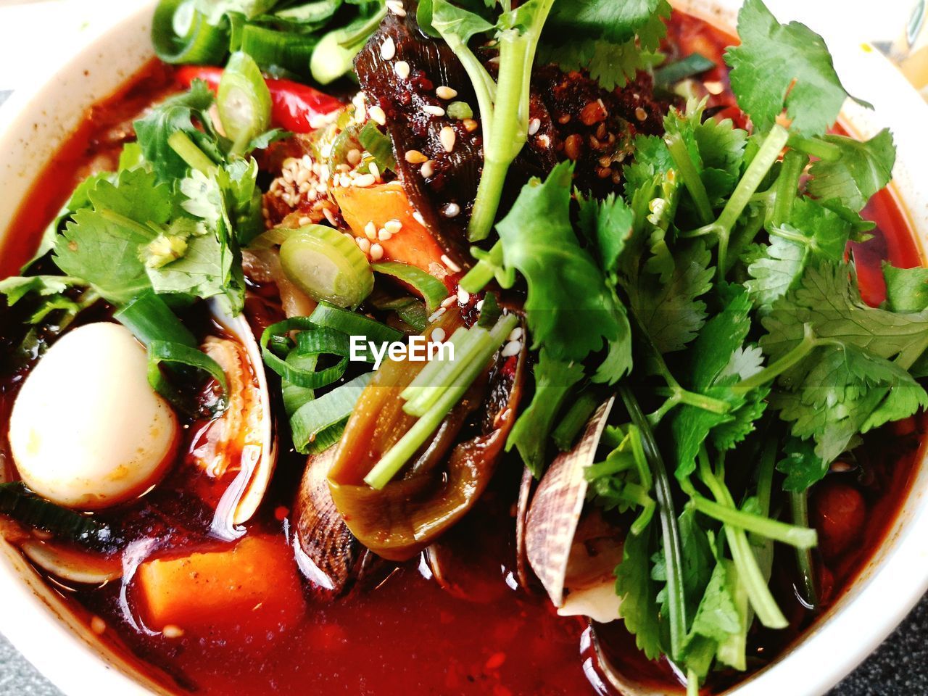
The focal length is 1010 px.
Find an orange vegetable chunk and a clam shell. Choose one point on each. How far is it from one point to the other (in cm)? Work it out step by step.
Orange vegetable chunk: pixel (224, 586), depth ≈ 16.4 cm
Clam shell: pixel (251, 454), depth ≈ 17.2 cm
Offset across the image ≈ 2.1 cm
Depth offset = 17.2 - 16.4 = 0.8 cm
Total distance = √(offset across the image² + depth offset²) = √(2.1² + 0.8²) = 2.2 cm
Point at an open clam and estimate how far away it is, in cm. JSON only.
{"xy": [238, 427], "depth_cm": 17.4}
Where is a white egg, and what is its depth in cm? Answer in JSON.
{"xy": [91, 421], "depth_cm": 16.4}
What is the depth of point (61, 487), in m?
0.165
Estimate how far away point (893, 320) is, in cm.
15.0
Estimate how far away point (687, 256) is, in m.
0.150
